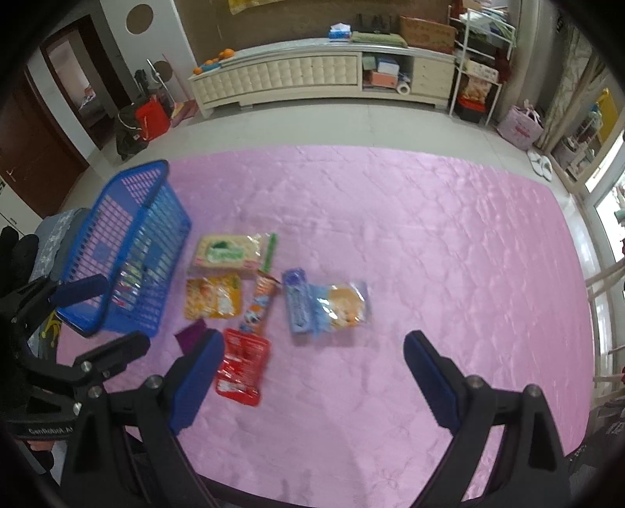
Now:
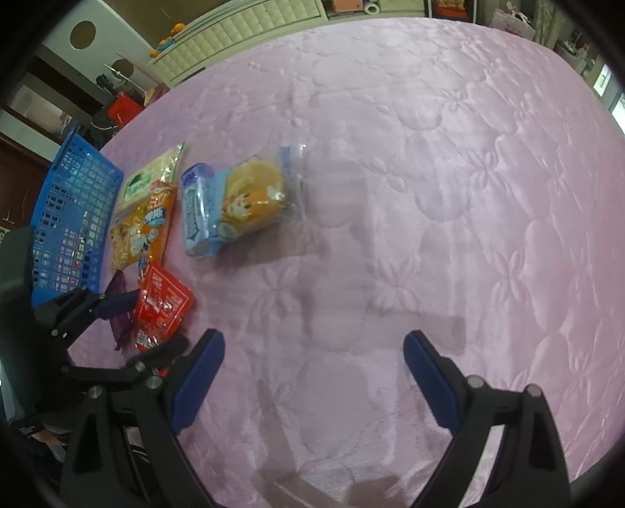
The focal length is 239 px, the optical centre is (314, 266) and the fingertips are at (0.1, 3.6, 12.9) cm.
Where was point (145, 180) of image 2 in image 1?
[235, 253]
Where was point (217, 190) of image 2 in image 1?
[322, 300]
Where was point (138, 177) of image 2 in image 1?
[223, 244]
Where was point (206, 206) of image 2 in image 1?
[314, 308]
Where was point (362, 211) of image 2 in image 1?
[398, 328]
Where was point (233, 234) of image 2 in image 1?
[332, 331]
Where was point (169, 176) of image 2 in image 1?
[260, 259]
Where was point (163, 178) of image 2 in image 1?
[256, 261]
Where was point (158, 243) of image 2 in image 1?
[263, 319]
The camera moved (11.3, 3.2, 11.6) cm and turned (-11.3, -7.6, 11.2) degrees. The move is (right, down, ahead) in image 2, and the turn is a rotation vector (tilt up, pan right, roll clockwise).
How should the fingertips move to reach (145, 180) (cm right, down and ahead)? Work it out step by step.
In image 1: (235, 253)
Lens distortion: too large to triangulate
Depth by eye: about 20.3 cm
Right of the camera: about -18.6 cm
Down from the camera: about -9.5 cm
Offset = (right, down, depth) - fingertips = (-18.6, -9.5, 20.3) - (0.1, 3.6, 12.9) = (-18.7, -13.1, 7.4) cm
Between the fingers? no
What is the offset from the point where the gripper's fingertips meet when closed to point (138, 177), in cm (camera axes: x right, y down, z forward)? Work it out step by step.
In image 1: (223, 244)
Lens distortion: too large to triangulate
Depth by eye: about 21.2 cm
Right of the camera: about -20.9 cm
Down from the camera: about -10.6 cm
Offset = (right, down, depth) - fingertips = (-20.9, -10.6, 21.2) - (0.1, 3.6, 12.9) = (-21.0, -14.2, 8.3) cm
Between the fingers? no
